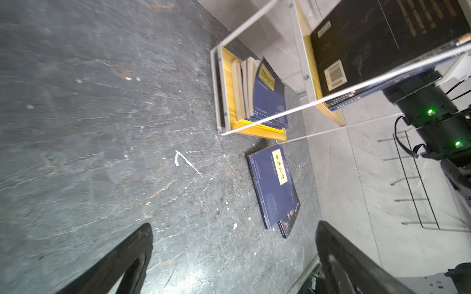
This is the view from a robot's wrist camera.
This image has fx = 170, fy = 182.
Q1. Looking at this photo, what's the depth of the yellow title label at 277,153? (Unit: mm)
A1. Close to 486 mm.

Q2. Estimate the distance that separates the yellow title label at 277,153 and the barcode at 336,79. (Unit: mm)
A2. Just about 253 mm.

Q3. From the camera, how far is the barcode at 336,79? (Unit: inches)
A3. I'd estimate 10.8 in.

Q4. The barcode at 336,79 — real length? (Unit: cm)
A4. It measures roughly 3.9 cm.

